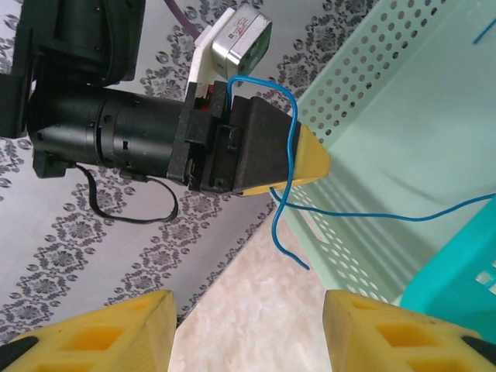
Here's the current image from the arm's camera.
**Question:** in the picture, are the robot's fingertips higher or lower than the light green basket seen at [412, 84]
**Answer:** In the picture, the robot's fingertips appear lower than the light green basket seen at [412, 84].

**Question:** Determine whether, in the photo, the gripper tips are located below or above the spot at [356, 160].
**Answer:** In the photo, the gripper tips are below the spot at [356, 160].

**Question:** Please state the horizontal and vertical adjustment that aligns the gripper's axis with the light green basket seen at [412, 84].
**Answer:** It needs 19.2 centimetres to the right and 2.9 centimetres up.

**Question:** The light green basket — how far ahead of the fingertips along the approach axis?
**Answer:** 30.0 centimetres from the fingertips.

